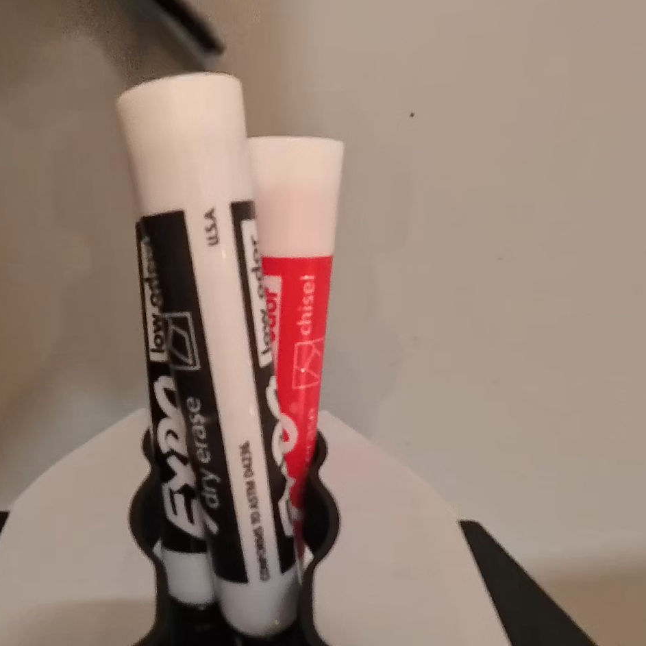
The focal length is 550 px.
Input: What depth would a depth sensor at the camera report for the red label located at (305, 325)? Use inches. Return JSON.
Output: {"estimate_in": 4.0}
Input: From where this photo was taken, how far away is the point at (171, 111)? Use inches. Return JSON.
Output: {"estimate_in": 3.1}
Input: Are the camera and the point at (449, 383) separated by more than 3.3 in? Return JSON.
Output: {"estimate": true}
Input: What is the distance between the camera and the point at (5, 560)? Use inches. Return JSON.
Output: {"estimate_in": 2.8}
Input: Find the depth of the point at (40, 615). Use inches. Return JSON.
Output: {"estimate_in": 2.5}
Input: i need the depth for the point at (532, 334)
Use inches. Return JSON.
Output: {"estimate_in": 7.2}
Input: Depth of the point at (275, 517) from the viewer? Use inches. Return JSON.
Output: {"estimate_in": 3.7}
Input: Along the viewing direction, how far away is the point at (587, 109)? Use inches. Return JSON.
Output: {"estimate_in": 7.0}
